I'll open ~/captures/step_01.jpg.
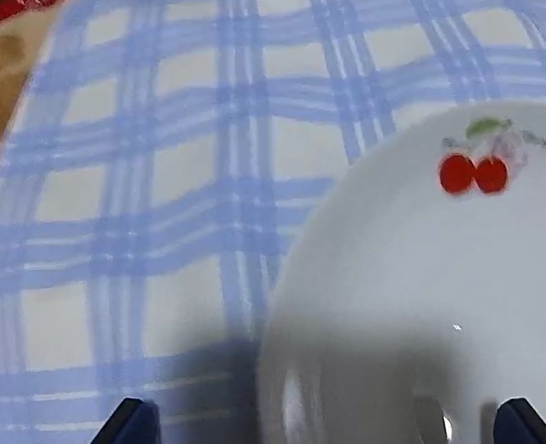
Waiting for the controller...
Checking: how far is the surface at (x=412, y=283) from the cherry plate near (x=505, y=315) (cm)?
The distance separating the surface at (x=412, y=283) and the cherry plate near (x=505, y=315) is roughly 3.3 centimeters.

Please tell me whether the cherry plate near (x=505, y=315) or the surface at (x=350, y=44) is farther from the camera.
Of the cherry plate near (x=505, y=315) and the surface at (x=350, y=44), the camera is farther from the surface at (x=350, y=44).

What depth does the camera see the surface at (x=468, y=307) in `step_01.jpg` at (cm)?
The z-distance from the camera to the surface at (x=468, y=307) in `step_01.jpg` is 12.3 centimeters.

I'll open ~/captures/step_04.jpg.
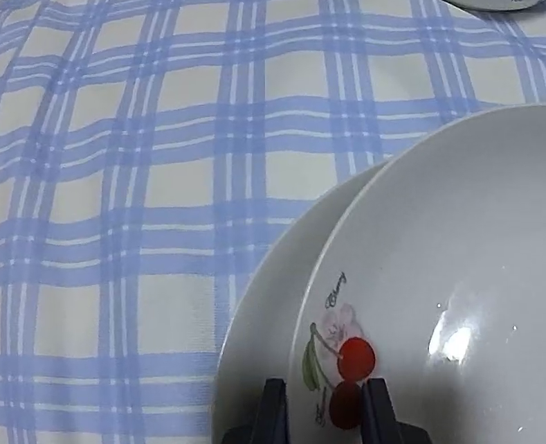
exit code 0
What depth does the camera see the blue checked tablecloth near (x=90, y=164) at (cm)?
In camera coordinates, the blue checked tablecloth near (x=90, y=164) has a depth of 18.1 centimeters.

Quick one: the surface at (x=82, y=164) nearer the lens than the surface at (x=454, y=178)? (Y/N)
N

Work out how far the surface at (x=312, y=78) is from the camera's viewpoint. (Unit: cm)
Relative to the camera, the surface at (x=312, y=78) sits at a depth of 19.1 centimeters.

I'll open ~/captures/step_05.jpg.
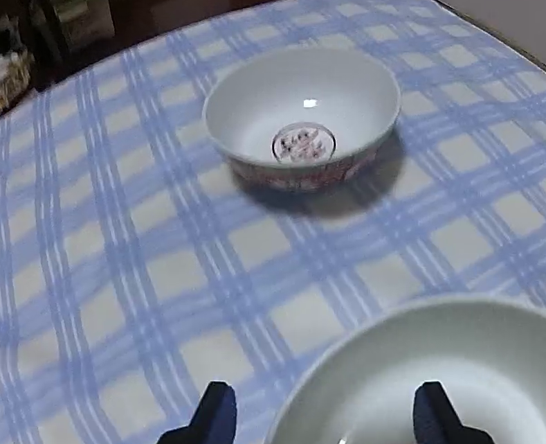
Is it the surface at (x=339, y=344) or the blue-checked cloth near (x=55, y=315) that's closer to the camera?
The nearer to the camera, of the surface at (x=339, y=344) and the blue-checked cloth near (x=55, y=315), is the surface at (x=339, y=344).

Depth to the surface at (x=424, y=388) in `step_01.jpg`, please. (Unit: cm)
The surface at (x=424, y=388) in `step_01.jpg` is at a depth of 11.3 centimeters.

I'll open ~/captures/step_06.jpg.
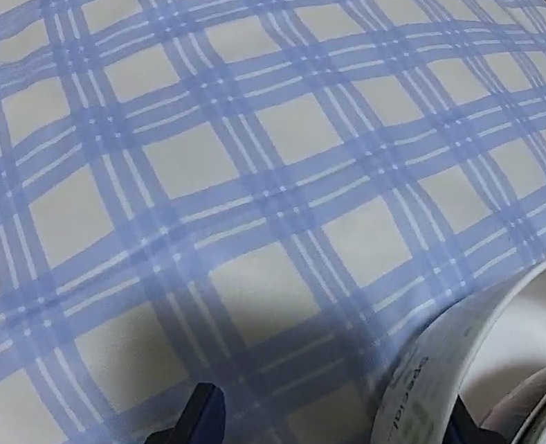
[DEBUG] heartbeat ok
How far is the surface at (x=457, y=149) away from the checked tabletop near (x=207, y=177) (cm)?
The distance from the surface at (x=457, y=149) to the checked tabletop near (x=207, y=177) is 11.7 centimeters.

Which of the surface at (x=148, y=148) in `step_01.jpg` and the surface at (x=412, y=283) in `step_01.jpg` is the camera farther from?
Of the surface at (x=148, y=148) in `step_01.jpg` and the surface at (x=412, y=283) in `step_01.jpg`, the camera is farther from the surface at (x=148, y=148) in `step_01.jpg`.

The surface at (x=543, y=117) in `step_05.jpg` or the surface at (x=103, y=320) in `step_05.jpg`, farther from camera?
For the surface at (x=543, y=117) in `step_05.jpg` versus the surface at (x=103, y=320) in `step_05.jpg`, the deeper object is the surface at (x=543, y=117) in `step_05.jpg`.

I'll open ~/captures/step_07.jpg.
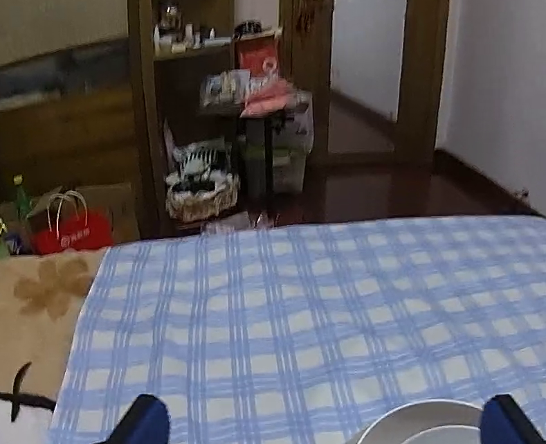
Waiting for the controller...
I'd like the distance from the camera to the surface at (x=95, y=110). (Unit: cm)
The estimated depth of the surface at (x=95, y=110) from the camera is 148.6 centimeters.

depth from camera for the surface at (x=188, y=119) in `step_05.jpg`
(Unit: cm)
The surface at (x=188, y=119) in `step_05.jpg` appears at a camera distance of 32.2 centimeters.

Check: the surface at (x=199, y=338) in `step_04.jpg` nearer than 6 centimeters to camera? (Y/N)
N

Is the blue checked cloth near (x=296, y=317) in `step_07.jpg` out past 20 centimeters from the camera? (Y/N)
Y

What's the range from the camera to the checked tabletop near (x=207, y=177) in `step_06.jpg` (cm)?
As far as I can tell, the checked tabletop near (x=207, y=177) in `step_06.jpg` is 16.0 centimeters from the camera.

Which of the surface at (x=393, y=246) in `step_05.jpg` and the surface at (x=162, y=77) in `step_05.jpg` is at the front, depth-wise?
Of the surface at (x=393, y=246) in `step_05.jpg` and the surface at (x=162, y=77) in `step_05.jpg`, the one in front from the camera's view is the surface at (x=393, y=246) in `step_05.jpg`.

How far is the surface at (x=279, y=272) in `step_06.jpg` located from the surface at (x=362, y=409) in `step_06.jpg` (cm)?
The real-world distance between the surface at (x=279, y=272) in `step_06.jpg` and the surface at (x=362, y=409) in `step_06.jpg` is approximately 5.6 centimeters.

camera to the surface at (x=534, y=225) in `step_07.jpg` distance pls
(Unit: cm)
The z-distance from the camera to the surface at (x=534, y=225) in `step_07.jpg` is 71.2 centimeters.

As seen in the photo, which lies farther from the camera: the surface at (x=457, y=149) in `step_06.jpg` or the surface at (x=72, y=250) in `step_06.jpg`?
Comparing how far the surface at (x=457, y=149) in `step_06.jpg` and the surface at (x=72, y=250) in `step_06.jpg` are from the camera, the farther is the surface at (x=457, y=149) in `step_06.jpg`.

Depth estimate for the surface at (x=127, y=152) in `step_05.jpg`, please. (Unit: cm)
The surface at (x=127, y=152) in `step_05.jpg` sits 31.0 centimeters from the camera.

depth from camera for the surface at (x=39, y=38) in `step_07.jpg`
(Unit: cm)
The scene depth at the surface at (x=39, y=38) in `step_07.jpg` is 126.3 centimeters.

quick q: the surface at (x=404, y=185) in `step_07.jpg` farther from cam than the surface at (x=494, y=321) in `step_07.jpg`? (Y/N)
Y

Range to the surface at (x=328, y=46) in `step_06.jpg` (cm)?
The surface at (x=328, y=46) in `step_06.jpg` sits 20.2 centimeters from the camera.

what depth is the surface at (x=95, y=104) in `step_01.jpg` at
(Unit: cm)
In camera coordinates, the surface at (x=95, y=104) in `step_01.jpg` has a depth of 18.7 centimeters.

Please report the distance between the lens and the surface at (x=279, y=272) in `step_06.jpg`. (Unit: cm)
The surface at (x=279, y=272) in `step_06.jpg` sits 14.9 centimeters from the camera.

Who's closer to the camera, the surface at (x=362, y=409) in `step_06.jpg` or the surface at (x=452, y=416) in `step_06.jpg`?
Depth-wise, of the surface at (x=362, y=409) in `step_06.jpg` and the surface at (x=452, y=416) in `step_06.jpg`, the nearer is the surface at (x=452, y=416) in `step_06.jpg`.

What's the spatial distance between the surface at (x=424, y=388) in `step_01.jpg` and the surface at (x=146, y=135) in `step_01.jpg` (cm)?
The distance from the surface at (x=424, y=388) in `step_01.jpg` to the surface at (x=146, y=135) in `step_01.jpg` is 14.2 centimeters.

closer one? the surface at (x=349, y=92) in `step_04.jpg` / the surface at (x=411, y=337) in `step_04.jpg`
Of the two, the surface at (x=349, y=92) in `step_04.jpg` and the surface at (x=411, y=337) in `step_04.jpg`, the one nearest the camera is the surface at (x=411, y=337) in `step_04.jpg`.

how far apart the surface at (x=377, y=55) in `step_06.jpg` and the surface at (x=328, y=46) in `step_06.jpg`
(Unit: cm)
Between the surface at (x=377, y=55) in `step_06.jpg` and the surface at (x=328, y=46) in `step_06.jpg`, the distance is 2.6 centimeters.

